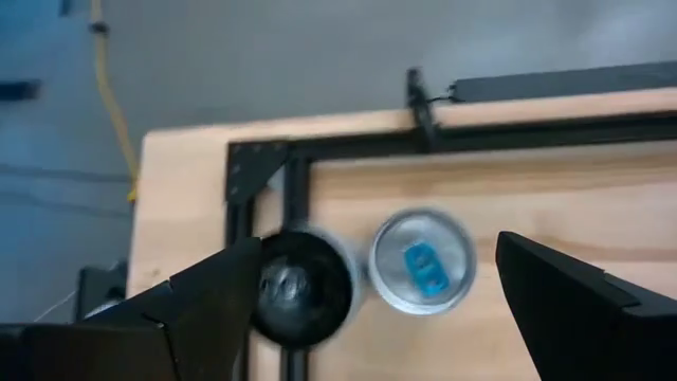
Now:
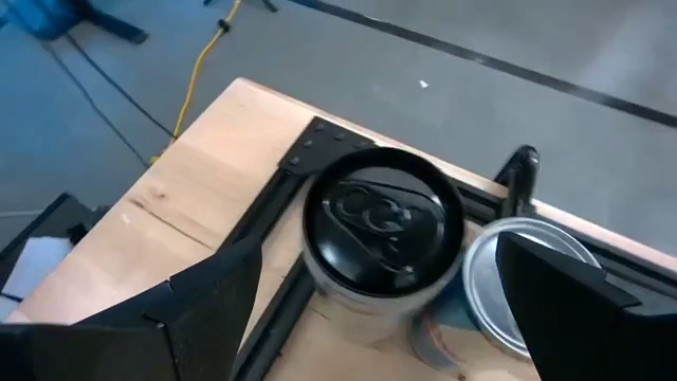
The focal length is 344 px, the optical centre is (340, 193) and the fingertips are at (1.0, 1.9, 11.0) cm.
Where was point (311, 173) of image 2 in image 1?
[253, 193]
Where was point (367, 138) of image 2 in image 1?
[280, 138]
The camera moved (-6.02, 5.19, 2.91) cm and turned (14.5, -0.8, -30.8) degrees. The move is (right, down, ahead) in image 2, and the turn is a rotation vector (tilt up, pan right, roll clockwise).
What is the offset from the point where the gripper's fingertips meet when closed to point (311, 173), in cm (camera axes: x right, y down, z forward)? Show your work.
Same point in image 1: (253, 193)
Lens distortion: small
Corrected for the turn = (253, 193) rotated by (-14.5, 0.8, 30.8) degrees = (246, 233)
Parallax in x = 246 - 311 = -65 px
Pixels from centre = 246 - 340 = -94 px
Depth = (focal length * move right - pixels from centre * move ahead) / parallax = (344 * (-6.02) - (-94) * 2.91) / (-65) = (-2070.88 - (-273.54)) / (-65) = -1797.34 / (-65) = 27.7 cm
Right of the camera = (x - centre x) * depth / focal length = (311 - 340) * 27.7 / 344 = -2.3 cm
Down from the camera = (y - centre y) * depth / focal length = (173 - 193) * 27.7 / 344 = -1.6 cm
Offset = (right, down, depth) - fingertips = (-2.3, -1.6, 27.7) - (1.0, 1.9, 11.0) = (-3.3, -3.5, 16.7) cm
Between the fingers? no
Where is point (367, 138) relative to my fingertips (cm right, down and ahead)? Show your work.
Same point in image 1: (280, 138)
Lens distortion: small
Corrected for the turn = (280, 138) rotated by (-14.5, 0.8, 30.8) degrees = (299, 200)
Parallax in x = 299 - 367 = -68 px
Pixels from centre = 299 - 340 = -41 px
Depth = (focal length * move right - pixels from centre * move ahead) / parallax = (344 * (-6.02) - (-41) * 2.91) / (-68) = (-2070.88 - (-119.31)) / (-68) = -1951.57 / (-68) = 28.7 cm
Right of the camera = (x - centre x) * depth / focal length = (367 - 340) * 28.7 / 344 = 2.3 cm
Down from the camera = (y - centre y) * depth / focal length = (138 - 193) * 28.7 / 344 = -4.6 cm
Offset = (right, down, depth) - fingertips = (2.3, -4.6, 28.7) - (1.0, 1.9, 11.0) = (1.3, -6.5, 17.7) cm
Between the fingers? no
